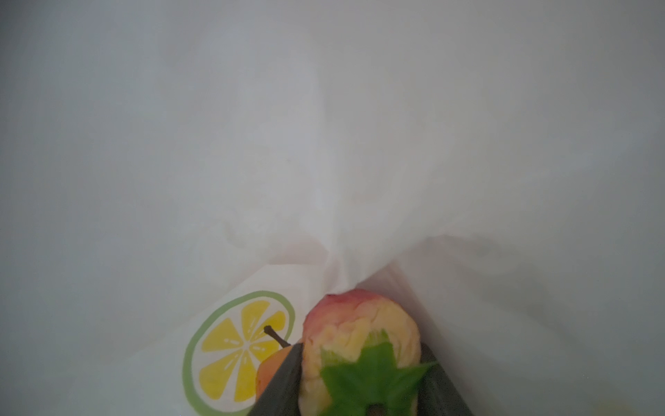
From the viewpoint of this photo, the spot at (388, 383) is 2.7 inches away.
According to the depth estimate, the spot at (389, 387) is 2.7 inches from the camera.
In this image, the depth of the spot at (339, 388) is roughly 2.7 inches.
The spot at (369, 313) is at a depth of 3.0 inches.
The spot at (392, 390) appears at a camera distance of 2.7 inches.
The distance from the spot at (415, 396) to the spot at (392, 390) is 0.3 inches.
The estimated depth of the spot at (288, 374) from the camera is 2.8 inches.
